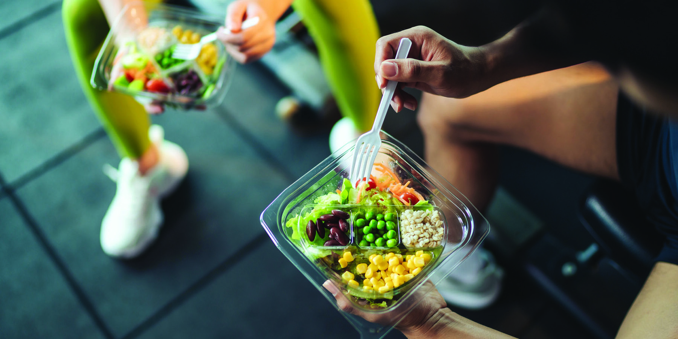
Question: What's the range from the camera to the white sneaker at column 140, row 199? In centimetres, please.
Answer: 87.5 centimetres

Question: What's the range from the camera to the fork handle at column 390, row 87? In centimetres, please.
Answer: 47.7 centimetres

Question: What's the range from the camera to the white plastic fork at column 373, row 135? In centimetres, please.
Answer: 49.2 centimetres

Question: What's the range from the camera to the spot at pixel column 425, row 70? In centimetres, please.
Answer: 47.2 centimetres

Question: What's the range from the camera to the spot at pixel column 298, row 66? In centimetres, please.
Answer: 102.5 centimetres

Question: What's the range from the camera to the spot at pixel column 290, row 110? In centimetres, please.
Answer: 99.1 centimetres

